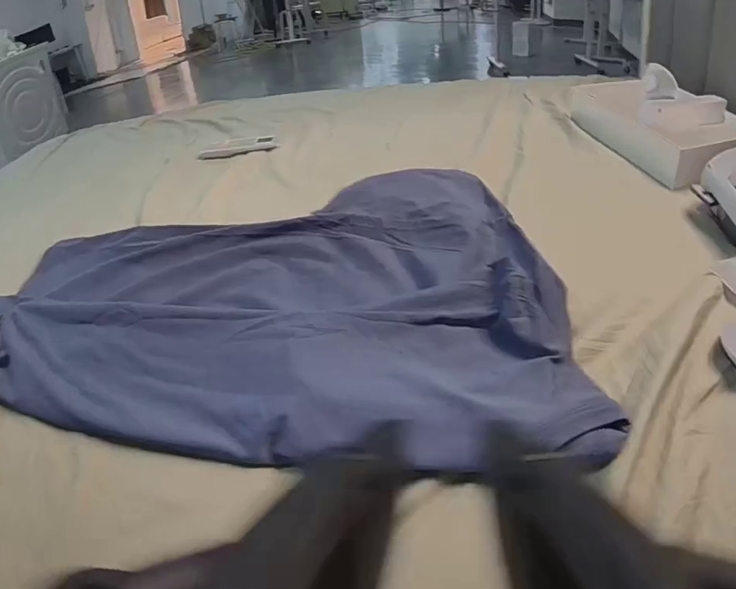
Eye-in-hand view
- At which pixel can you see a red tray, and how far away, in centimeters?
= not in view
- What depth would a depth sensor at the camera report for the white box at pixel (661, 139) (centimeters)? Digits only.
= 47.3
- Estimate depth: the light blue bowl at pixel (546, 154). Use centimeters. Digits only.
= no light blue bowl visible
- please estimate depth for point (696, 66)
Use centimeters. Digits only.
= 60.9
